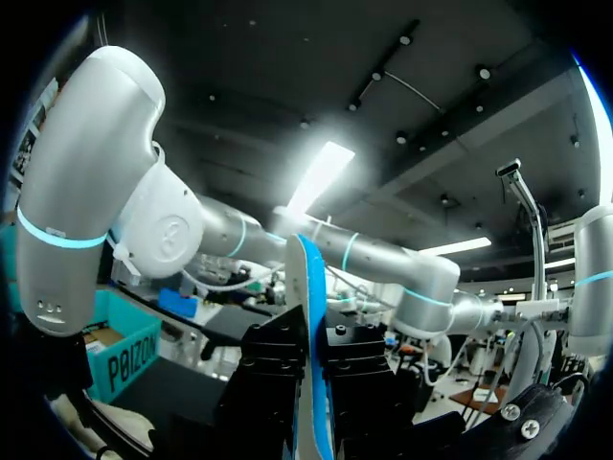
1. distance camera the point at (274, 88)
1.58 metres.
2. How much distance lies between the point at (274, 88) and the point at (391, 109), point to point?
1.14 metres.
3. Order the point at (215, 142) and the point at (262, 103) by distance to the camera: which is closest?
The point at (262, 103).
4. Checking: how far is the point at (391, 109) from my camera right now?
1.50 metres.
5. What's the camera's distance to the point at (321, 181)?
2.14 metres.
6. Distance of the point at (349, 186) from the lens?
2.77 metres.
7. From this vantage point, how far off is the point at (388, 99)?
1.40 metres.
